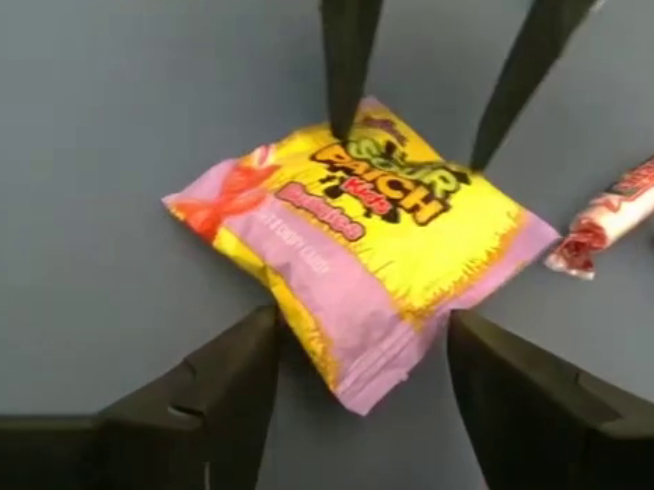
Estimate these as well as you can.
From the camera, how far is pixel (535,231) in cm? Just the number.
11.8
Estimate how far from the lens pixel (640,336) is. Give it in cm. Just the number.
12.0
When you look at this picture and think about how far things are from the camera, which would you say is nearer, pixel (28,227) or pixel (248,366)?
pixel (248,366)
